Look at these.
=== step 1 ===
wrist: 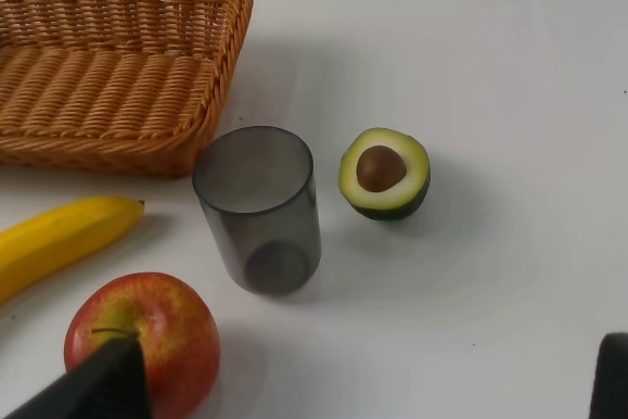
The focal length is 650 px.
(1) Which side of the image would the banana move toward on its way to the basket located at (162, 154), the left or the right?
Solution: Right.
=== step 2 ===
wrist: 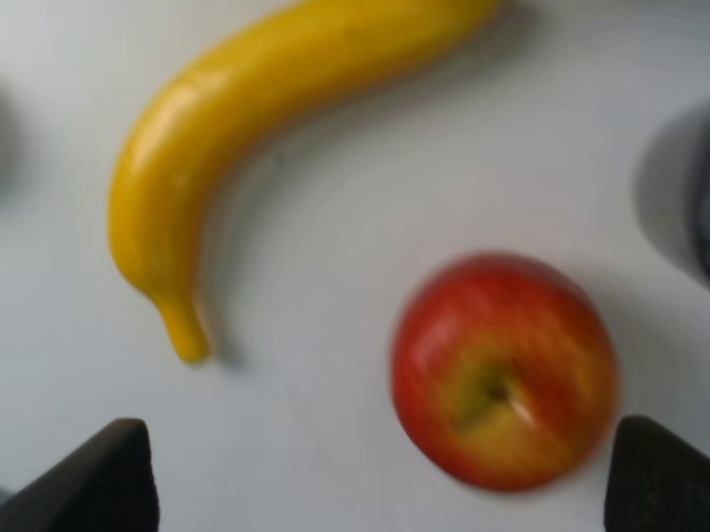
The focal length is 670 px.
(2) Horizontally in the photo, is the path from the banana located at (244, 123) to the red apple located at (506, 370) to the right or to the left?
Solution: Right.
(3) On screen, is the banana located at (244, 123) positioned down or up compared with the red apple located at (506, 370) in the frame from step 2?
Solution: Up.
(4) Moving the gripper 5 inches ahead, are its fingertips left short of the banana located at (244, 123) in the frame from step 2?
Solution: Yes.
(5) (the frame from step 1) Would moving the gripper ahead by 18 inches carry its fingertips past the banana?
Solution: Yes.
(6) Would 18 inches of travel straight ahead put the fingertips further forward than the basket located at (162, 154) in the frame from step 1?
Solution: Yes.
